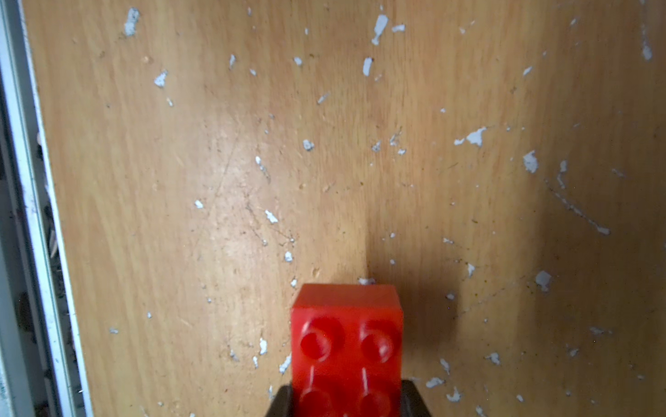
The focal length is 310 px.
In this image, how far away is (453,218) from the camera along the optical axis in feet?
0.447

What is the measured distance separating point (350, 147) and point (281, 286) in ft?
0.227

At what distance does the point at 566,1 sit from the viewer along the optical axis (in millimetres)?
123

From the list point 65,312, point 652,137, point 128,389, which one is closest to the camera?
point 652,137

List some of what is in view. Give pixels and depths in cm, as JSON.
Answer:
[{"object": "red oblong lego brick", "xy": [346, 371], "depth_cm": 7.9}]

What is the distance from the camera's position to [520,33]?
0.126m

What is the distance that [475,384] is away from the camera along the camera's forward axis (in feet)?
0.471

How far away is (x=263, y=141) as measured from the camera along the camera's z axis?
0.460ft

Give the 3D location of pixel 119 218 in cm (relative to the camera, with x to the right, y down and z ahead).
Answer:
(-10.5, 0.5, 15.2)

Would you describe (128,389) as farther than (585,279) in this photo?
Yes

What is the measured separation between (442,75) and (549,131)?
0.162ft

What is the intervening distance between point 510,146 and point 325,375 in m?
0.113

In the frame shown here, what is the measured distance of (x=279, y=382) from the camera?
15.3 cm

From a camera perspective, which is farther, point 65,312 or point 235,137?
point 65,312

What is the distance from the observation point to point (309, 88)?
0.136 metres

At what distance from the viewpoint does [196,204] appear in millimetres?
147

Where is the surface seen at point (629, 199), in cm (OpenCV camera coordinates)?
(12.5, -0.3, 12.9)

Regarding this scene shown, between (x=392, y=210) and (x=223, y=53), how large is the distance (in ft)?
0.322
